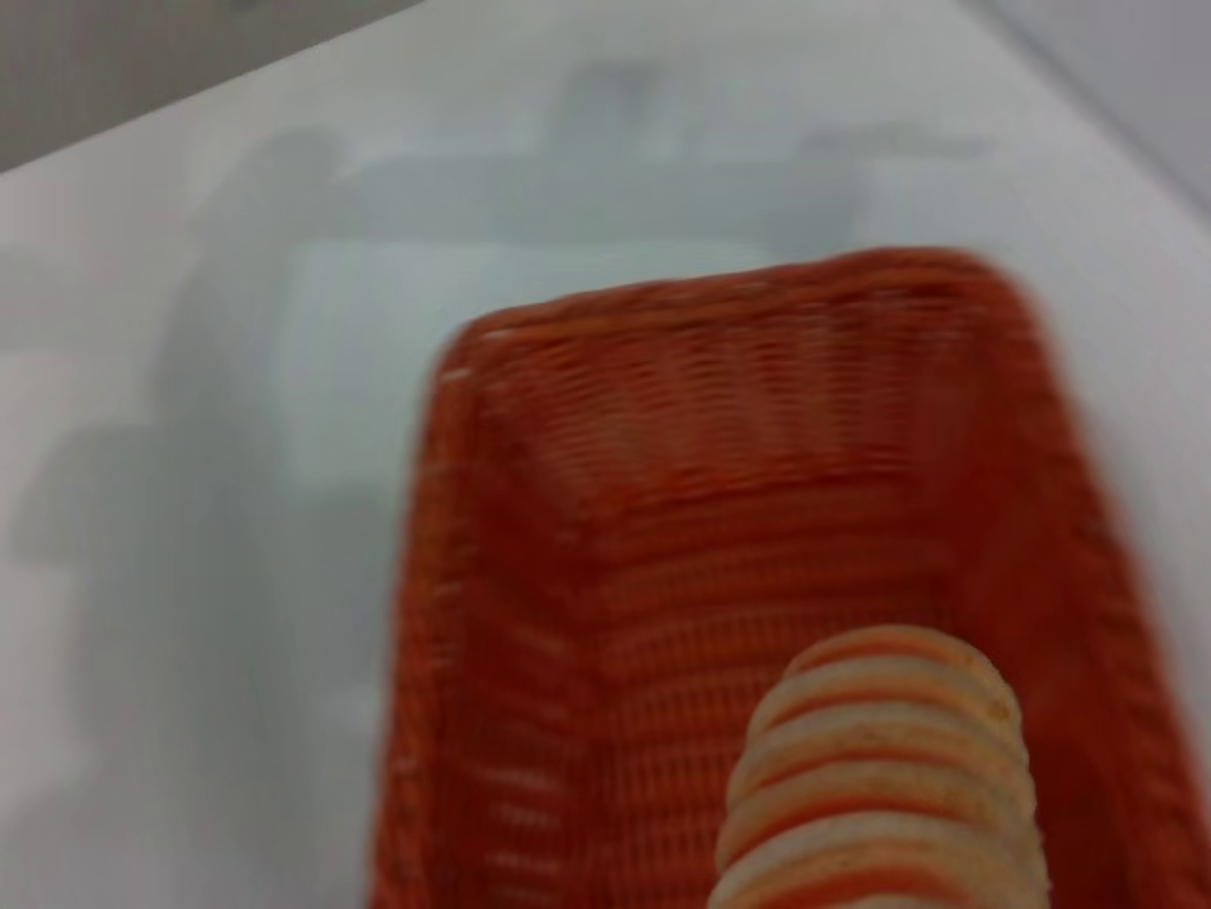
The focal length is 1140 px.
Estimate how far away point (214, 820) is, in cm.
39.9
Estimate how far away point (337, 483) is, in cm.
46.9
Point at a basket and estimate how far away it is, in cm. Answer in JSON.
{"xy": [757, 493], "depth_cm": 41.2}
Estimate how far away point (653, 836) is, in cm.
35.8
